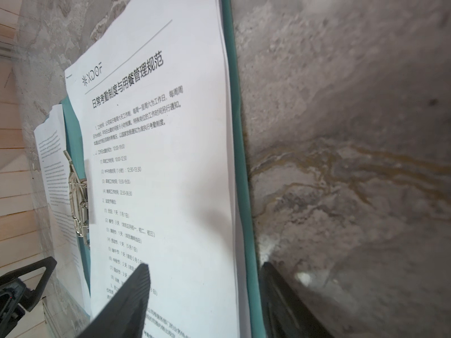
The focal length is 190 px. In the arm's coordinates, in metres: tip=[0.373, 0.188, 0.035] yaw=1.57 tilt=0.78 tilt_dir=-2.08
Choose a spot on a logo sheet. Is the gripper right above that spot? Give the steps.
Logo sheet: pixel (170, 163)
Where the gripper would land: (223, 257)
Error right in the picture ≈ -0.043 m
Error up in the picture ≈ 0.047 m
Picture right, in the arm's axes = (cos(yaw), sin(yaw)) = (cos(1.57), sin(1.57)) = (0.001, 1.000)
Picture up, in the arm's axes = (-sin(yaw), cos(yaw)) = (-1.000, 0.001)
Move = error right × picture right + error up × picture up = -0.043 × (0.001, 1.000) + 0.047 × (-1.000, 0.001) = (-0.047, -0.043) m
Goal = tip + move = (0.373, 0.188) + (-0.047, -0.043) = (0.326, 0.145) m
Distance to move = √((-0.047)² + (-0.043)²) = 0.064 m
Lined up (within 0.02 m)? 0.064 ≥ 0.02, so no
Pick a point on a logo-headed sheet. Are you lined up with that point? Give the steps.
Logo-headed sheet: pixel (158, 146)
Where the gripper would land: (223, 257)
Error right in the picture ≈ -0.055 m
Error up in the picture ≈ 0.058 m
Picture right, in the arm's axes = (cos(yaw), sin(yaw)) = (cos(1.57), sin(1.57)) = (0.001, 1.000)
Picture up, in the arm's axes = (-sin(yaw), cos(yaw)) = (-1.000, 0.001)
Move = error right × picture right + error up × picture up = -0.055 × (0.001, 1.000) + 0.058 × (-1.000, 0.001) = (-0.058, -0.055) m
Goal = tip + move = (0.373, 0.188) + (-0.058, -0.055) = (0.315, 0.133) m
Distance to move = √((-0.058)² + (-0.055)²) = 0.080 m
Lined up (within 0.02 m)? 0.080 ≥ 0.02, so no
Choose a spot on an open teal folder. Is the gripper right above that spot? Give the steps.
Open teal folder: pixel (243, 175)
Where the gripper would land: (223, 257)
Error right in the picture ≈ 0.012 m
Error up in the picture ≈ 0.045 m
Picture right, in the arm's axes = (cos(yaw), sin(yaw)) = (cos(1.57), sin(1.57)) = (0.001, 1.000)
Picture up, in the arm's axes = (-sin(yaw), cos(yaw)) = (-1.000, 0.001)
Move = error right × picture right + error up × picture up = 0.012 × (0.001, 1.000) + 0.045 × (-1.000, 0.001) = (-0.045, 0.012) m
Goal = tip + move = (0.373, 0.188) + (-0.045, 0.012) = (0.328, 0.200) m
Distance to move = √((-0.045)² + 0.012²) = 0.047 m
Lined up (within 0.02 m)? 0.047 ≥ 0.02, so no
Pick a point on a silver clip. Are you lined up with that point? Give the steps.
Silver clip: pixel (80, 201)
Where the gripper would land: (223, 257)
Error right in the picture ≈ -0.208 m
Error up in the picture ≈ -0.008 m (as if seen from straight overhead; perspective puts the point's pixel above the landing spot)
Picture right, in the arm's axes = (cos(yaw), sin(yaw)) = (cos(1.57), sin(1.57)) = (0.001, 1.000)
Picture up, in the arm's axes = (-sin(yaw), cos(yaw)) = (-1.000, 0.001)
Move = error right × picture right + error up × picture up = -0.208 × (0.001, 1.000) + (-0.008) × (-1.000, 0.001) = (0.008, -0.208) m
Goal = tip + move = (0.373, 0.188) + (0.008, -0.208) = (0.381, -0.020) m
Distance to move = √(0.008² + (-0.208)²) = 0.208 m
Lined up (within 0.02 m)? 0.208 ≥ 0.02, so no
